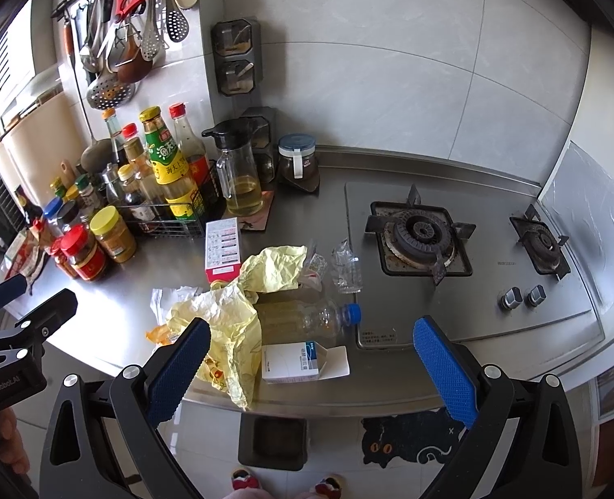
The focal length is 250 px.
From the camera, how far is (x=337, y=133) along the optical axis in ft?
1.942

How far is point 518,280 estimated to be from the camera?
0.395 m

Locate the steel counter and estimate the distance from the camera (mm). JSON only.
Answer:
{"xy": [303, 393], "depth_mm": 299}

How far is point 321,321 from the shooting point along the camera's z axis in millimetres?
335

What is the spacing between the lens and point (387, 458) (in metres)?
0.758

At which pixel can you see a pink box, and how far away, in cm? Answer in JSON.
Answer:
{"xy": [223, 247], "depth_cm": 38.7}

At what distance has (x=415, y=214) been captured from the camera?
0.480m

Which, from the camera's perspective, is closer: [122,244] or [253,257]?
[253,257]

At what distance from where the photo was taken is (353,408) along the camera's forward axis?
0.284 meters

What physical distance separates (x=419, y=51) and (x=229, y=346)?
0.670 metres

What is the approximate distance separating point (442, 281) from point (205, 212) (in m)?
0.471

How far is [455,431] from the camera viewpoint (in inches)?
30.94

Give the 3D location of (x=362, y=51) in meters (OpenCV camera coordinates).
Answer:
(0.121, -0.439, 0.418)

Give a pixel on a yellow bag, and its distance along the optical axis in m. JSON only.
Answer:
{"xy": [224, 328], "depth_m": 0.259}

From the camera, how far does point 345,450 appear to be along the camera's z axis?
31.48 inches

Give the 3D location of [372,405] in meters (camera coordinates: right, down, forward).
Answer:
(0.089, 0.212, 0.285)

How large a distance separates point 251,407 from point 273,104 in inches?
24.33

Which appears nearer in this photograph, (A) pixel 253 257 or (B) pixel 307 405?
(B) pixel 307 405

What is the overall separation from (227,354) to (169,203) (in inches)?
11.61
